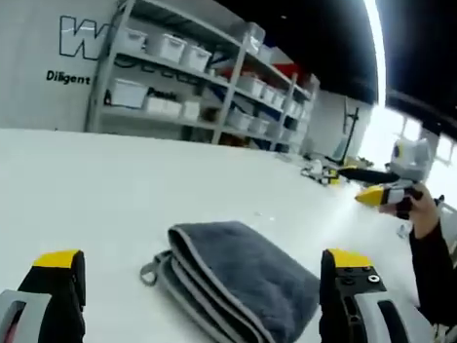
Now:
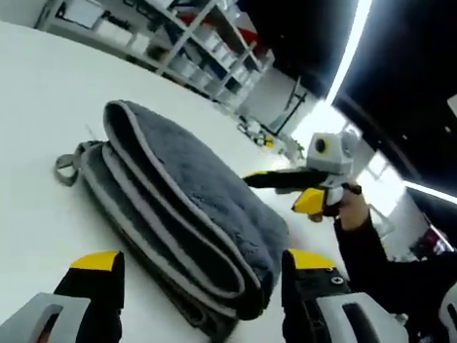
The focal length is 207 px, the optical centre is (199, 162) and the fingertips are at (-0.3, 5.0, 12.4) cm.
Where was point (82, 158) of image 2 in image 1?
[159, 267]
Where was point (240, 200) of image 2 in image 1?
[276, 278]
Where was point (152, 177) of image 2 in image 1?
[204, 279]
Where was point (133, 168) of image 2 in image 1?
[192, 273]
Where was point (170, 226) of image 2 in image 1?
[218, 310]
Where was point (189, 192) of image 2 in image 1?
[230, 286]
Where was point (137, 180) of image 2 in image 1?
[195, 281]
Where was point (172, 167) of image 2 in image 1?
[219, 270]
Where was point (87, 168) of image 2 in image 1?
[162, 275]
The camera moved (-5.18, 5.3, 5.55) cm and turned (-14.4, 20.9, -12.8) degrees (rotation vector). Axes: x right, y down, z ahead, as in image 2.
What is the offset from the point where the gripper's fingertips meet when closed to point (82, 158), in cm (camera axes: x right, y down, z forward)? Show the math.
Same point in image 1: (159, 267)
Lens distortion: too large to triangulate
Depth by eye ≈ 14.0 cm
Right of the camera ≈ -8.9 cm
Down from the camera ≈ -0.3 cm
Offset = (right, down, depth) − fingertips = (-8.9, -0.3, 14.0) − (-0.3, 5.0, 12.4) = (-8.6, -5.3, 1.6) cm
Would the fingertips close on that exact spot? no
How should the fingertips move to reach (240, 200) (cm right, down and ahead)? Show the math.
Same point in image 1: (276, 278)
Lens distortion: too large to triangulate
Depth by eye ≈ 17.8 cm
Right of the camera ≈ 3.6 cm
Down from the camera ≈ 3.4 cm
Offset = (right, down, depth) − fingertips = (3.6, 3.4, 17.8) − (-0.3, 5.0, 12.4) = (3.9, -1.6, 5.4) cm
Would the fingertips close on that exact spot? no
